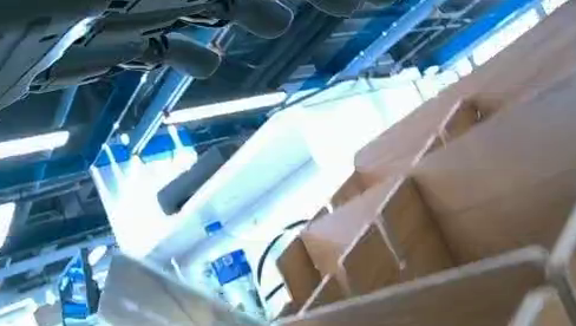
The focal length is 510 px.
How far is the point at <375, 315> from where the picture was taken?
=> 4.5 inches from the camera.
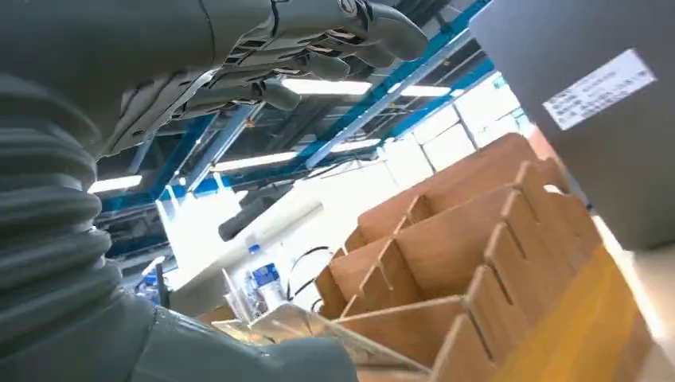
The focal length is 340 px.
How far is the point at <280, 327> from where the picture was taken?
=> 5.9 inches from the camera.
